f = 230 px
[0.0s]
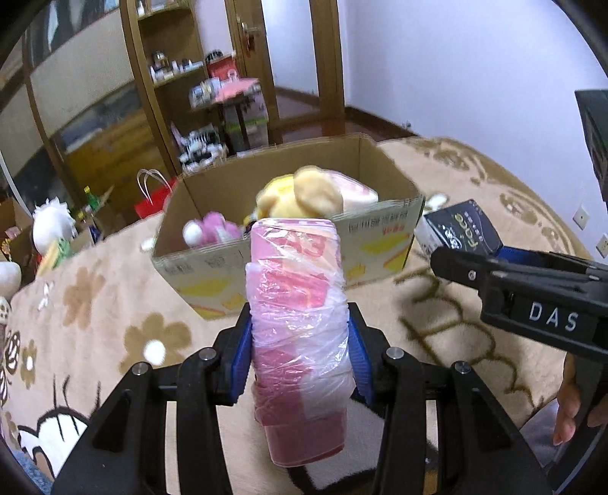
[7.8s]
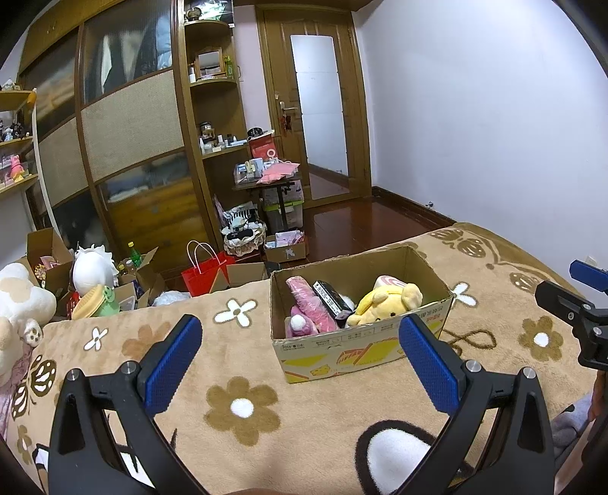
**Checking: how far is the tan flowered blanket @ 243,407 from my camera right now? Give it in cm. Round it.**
approximately 27 cm

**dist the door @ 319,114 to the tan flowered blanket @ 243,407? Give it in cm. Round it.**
approximately 212 cm

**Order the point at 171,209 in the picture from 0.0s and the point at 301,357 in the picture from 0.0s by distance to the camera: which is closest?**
the point at 301,357 in the picture from 0.0s

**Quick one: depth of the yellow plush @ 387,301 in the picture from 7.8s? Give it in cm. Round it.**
approximately 27 cm

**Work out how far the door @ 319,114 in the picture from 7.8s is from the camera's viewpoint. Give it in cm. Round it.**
approximately 184 cm

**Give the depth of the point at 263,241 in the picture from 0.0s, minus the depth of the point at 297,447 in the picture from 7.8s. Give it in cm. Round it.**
-11 cm

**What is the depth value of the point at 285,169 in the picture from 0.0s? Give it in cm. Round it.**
approximately 28 cm

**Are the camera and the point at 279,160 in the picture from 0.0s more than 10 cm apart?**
yes

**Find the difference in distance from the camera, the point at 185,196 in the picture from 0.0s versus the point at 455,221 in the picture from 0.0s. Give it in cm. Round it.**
approximately 13 cm

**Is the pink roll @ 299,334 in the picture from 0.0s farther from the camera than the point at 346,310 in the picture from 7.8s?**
no

